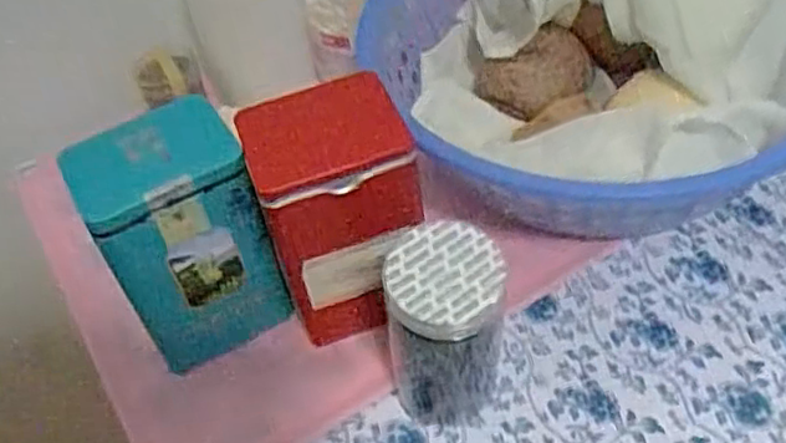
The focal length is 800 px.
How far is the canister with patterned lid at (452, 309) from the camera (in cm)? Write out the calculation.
Opposite edges: (444, 220), (444, 424)
Actual size ≈ 10.5 cm
Size in the image = 424 − 220 = 204 px
Depth = focal length × actual size / size in the image = 800 × 10.5 / 204 = 41.2 cm
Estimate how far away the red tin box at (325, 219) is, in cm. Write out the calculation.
Opposite edges: (305, 89), (382, 325)
Actual size ≈ 14.3 cm
Size in the image = √((382 − 305)² + (325 − 89)²) = 248 px
Depth = focal length × actual size / size in the image = 800 × 14.3 / 248 = 46.1 cm
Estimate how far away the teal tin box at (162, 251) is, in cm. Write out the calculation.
Opposite edges: (131, 119), (235, 348)
Actual size ≈ 14.4 cm
Size in the image = √((235 − 131)² + (348 − 119)²) = 252 px
Depth = focal length × actual size / size in the image = 800 × 14.4 / 252 = 45.7 cm
